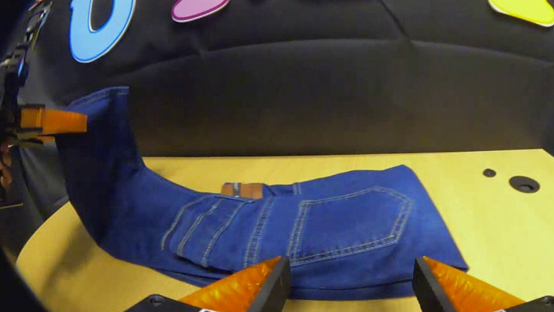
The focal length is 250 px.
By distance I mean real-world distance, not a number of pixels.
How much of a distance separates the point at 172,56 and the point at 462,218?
0.558m

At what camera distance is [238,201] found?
31.0 cm

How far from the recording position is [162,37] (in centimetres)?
38.7

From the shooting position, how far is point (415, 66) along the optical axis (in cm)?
30.9

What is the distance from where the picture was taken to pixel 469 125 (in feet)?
1.096

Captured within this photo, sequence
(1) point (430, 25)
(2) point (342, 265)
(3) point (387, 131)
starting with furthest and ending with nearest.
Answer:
1. (3) point (387, 131)
2. (1) point (430, 25)
3. (2) point (342, 265)

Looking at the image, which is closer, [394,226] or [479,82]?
[394,226]

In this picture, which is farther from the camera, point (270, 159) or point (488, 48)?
point (270, 159)

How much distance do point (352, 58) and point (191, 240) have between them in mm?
352

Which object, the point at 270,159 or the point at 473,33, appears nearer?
the point at 473,33

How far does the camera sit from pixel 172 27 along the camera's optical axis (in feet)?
1.208

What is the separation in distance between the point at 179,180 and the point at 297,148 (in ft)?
0.889

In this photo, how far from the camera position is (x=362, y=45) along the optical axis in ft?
1.040

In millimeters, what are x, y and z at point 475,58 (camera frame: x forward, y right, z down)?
(260, 292, -179)

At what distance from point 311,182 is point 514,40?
1.391ft

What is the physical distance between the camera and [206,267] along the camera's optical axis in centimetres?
23.0

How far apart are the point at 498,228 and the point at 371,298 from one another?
18.3cm

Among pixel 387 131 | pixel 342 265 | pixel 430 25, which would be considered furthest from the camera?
pixel 387 131

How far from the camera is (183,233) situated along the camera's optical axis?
0.849 feet

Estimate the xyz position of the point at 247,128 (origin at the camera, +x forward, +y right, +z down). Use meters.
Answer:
(0.483, -0.059, -0.061)

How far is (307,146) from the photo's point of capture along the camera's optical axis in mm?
476

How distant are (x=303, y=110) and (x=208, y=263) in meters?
0.313

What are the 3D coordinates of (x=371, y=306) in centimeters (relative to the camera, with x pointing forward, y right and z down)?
(15.8, 6.7, 14.3)
